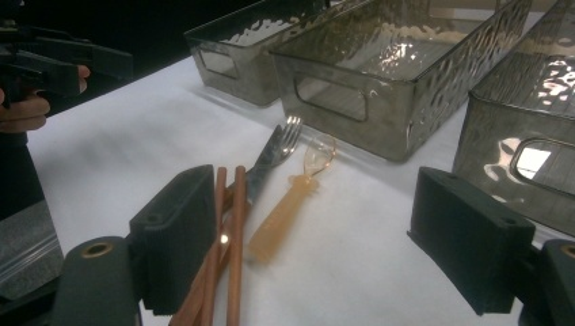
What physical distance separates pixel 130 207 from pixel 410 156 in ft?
0.832

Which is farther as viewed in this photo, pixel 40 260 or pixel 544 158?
pixel 40 260

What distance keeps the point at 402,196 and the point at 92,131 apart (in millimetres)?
399

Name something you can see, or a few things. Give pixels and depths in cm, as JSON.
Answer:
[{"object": "fork", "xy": [288, 141], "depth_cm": 29.7}]

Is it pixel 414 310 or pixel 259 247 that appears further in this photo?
pixel 259 247

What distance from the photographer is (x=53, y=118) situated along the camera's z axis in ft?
1.477

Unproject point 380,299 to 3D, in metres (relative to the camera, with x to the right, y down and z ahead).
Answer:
(0.054, 0.079, 0.171)

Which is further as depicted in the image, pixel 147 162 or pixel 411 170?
pixel 147 162

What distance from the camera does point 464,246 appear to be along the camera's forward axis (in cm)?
7.0

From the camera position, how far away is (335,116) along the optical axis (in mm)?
271

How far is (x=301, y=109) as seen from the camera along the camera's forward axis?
12.01 inches

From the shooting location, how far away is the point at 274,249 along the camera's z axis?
0.659 ft

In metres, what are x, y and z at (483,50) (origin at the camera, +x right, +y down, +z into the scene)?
(0.182, -0.104, 0.271)

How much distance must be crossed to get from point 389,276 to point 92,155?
351 mm

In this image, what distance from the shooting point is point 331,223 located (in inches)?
8.55

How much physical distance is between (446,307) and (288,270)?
0.307ft

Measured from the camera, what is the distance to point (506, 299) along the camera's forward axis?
0.213 ft

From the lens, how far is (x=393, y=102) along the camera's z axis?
0.214 m
